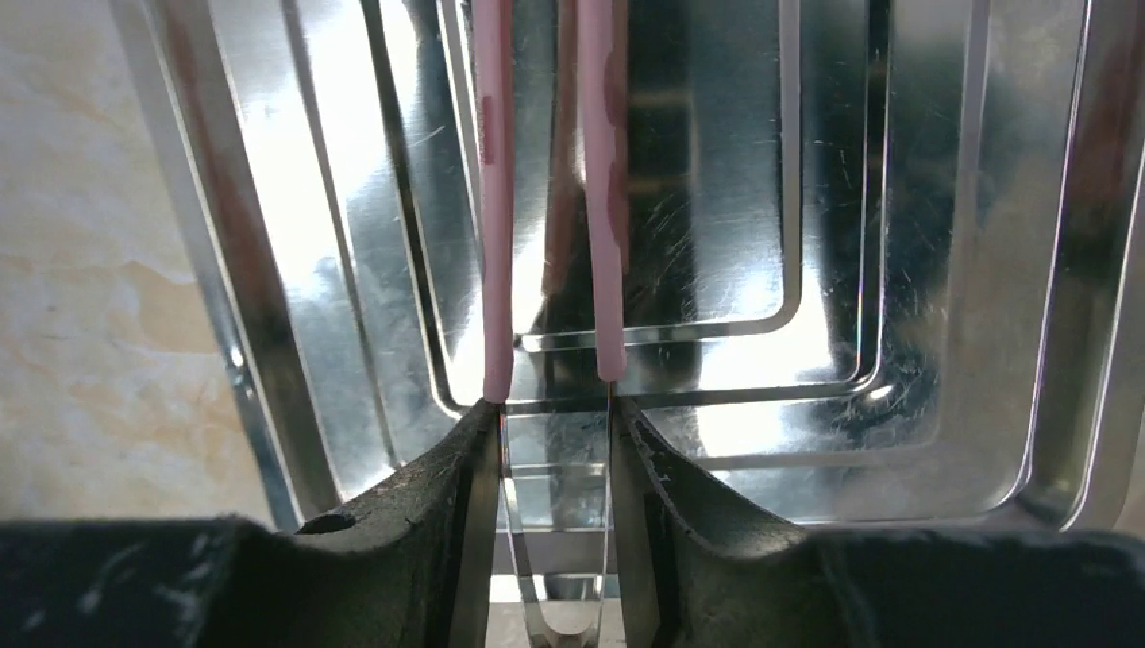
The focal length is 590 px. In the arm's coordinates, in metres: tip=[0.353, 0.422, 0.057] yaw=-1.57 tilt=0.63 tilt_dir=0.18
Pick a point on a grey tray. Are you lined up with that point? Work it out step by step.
Grey tray: pixel (885, 282)
Going straight down, the gripper lands at: (571, 370)
Offset right in the picture: about 0.087 m
Offset up in the picture: about 0.031 m
Picture right, in the arm's axes = (cos(yaw), sin(yaw)) = (cos(-1.57), sin(-1.57)) = (0.001, -1.000)
Picture up, in the arm's axes = (-sin(yaw), cos(yaw)) = (1.000, 0.001)
Move = offset right * picture right + offset up * picture up = 0.087 * (0.001, -1.000) + 0.031 * (1.000, 0.001) = (0.031, -0.087) m
Goal = tip + move = (0.353, 0.422) + (0.031, -0.087) = (0.384, 0.335) m
Distance to move = sqrt(0.031^2 + (-0.087)^2) = 0.092 m
Lined up (within 0.02 m)? 0.092 >= 0.02, so no
